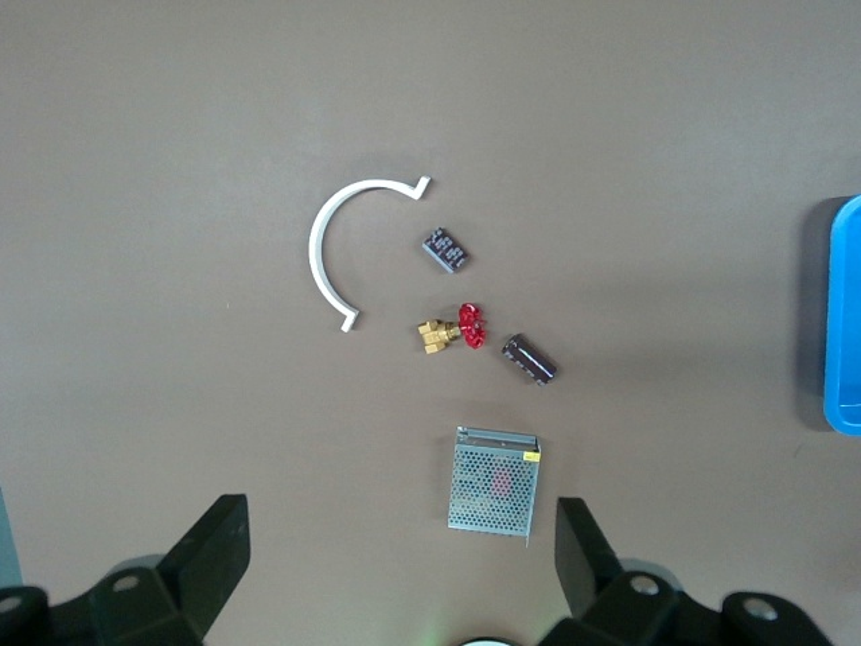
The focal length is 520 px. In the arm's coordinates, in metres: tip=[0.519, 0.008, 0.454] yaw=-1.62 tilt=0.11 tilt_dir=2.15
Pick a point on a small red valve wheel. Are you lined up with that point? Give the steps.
Small red valve wheel: pixel (471, 323)
Where the gripper would land: (459, 326)
Offset right in the image ≈ 0.014 m
Offset up in the image ≈ 0.004 m
Image right, in the arm's axes = (cos(yaw), sin(yaw)) = (cos(-1.62), sin(-1.62)) = (-0.049, -0.999)
Image up, in the arm's axes = (-sin(yaw), cos(yaw)) = (0.999, -0.049)
Move = offset right × image right + offset up × image up = 0.014 × (-0.049, -0.999) + 0.004 × (0.999, -0.049) = (0.003, -0.014) m
Goal = tip + move = (0.519, 0.008) + (0.003, -0.014) = (0.522, -0.006) m
Distance to move = √(0.003² + (-0.014)²) = 0.014 m
Lined up (within 0.02 m)? 0.014 < 0.02, so yes
